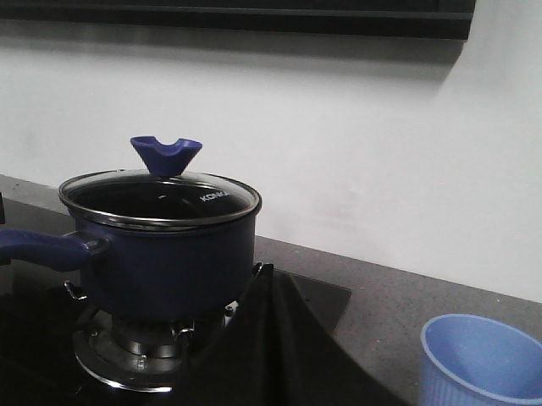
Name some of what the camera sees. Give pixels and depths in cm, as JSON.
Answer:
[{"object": "table", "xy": [398, 313], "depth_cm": 50.1}, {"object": "light blue cup", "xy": [483, 359], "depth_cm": 30.0}]

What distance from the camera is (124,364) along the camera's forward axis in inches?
14.45

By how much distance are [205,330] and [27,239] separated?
0.17 meters

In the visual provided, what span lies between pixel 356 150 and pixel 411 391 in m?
0.30

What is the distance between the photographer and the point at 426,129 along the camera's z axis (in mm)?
520

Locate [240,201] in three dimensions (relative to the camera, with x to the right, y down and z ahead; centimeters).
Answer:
(-2.5, 0.8, 37.4)

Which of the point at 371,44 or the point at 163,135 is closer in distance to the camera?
the point at 371,44

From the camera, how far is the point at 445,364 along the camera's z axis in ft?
1.00

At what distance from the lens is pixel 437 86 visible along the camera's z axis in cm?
50.2

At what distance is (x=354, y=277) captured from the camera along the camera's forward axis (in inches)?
22.36

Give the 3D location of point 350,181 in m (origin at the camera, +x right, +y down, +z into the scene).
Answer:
(0.113, -0.016, 0.574)

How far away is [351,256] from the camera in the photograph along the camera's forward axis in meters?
0.61

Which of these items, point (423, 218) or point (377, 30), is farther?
point (423, 218)

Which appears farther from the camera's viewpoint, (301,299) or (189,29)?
(189,29)

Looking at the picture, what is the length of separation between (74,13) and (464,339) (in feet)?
2.05

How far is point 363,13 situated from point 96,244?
14.21 inches

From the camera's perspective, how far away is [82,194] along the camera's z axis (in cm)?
36.1

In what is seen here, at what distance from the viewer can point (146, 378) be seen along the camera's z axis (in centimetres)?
35.6
